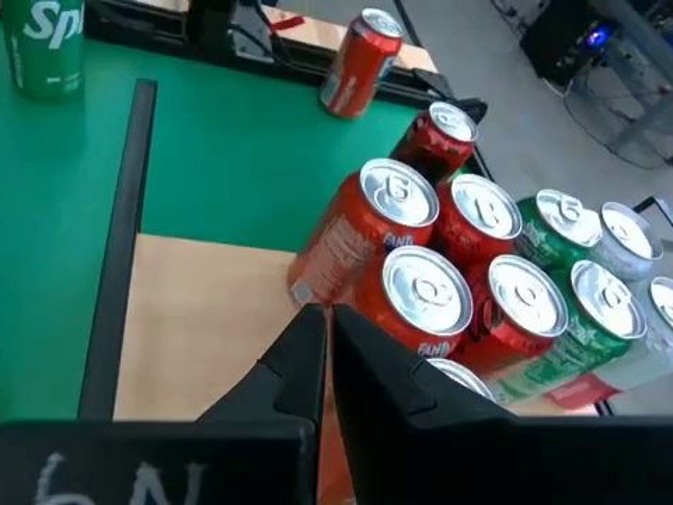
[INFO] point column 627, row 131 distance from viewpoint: 3.0 m
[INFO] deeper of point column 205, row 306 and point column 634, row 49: point column 634, row 49
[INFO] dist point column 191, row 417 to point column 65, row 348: 0.1 m
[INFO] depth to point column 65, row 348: 0.3 m
